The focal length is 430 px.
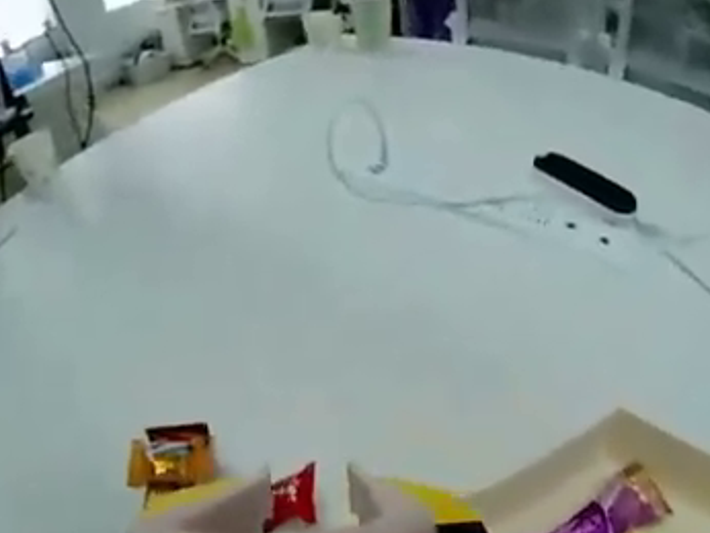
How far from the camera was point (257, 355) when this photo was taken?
0.269 m

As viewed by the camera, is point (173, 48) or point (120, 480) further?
point (173, 48)

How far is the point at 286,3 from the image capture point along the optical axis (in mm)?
3055

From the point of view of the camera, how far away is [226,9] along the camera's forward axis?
346.3 centimetres

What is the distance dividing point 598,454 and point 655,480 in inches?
1.60

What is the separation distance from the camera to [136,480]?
167 mm

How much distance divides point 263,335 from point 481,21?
1.559 m

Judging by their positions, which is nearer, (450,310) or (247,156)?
(450,310)

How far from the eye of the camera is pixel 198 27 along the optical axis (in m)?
3.689

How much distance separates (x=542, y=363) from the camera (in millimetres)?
246

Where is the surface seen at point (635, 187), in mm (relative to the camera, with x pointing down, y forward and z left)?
(-85, 389, -301)

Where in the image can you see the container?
(565, 484)

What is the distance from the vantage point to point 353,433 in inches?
8.80

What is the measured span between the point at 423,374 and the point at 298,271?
12.8 centimetres

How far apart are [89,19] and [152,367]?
4.729 m

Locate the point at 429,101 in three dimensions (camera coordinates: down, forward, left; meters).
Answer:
(-0.232, 0.576, -0.109)

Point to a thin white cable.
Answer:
(427,197)

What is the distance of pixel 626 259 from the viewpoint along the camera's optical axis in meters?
0.309

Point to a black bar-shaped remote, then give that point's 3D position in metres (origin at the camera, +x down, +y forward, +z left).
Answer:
(585, 183), at (-0.081, 0.374, -0.225)

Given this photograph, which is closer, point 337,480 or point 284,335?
point 337,480
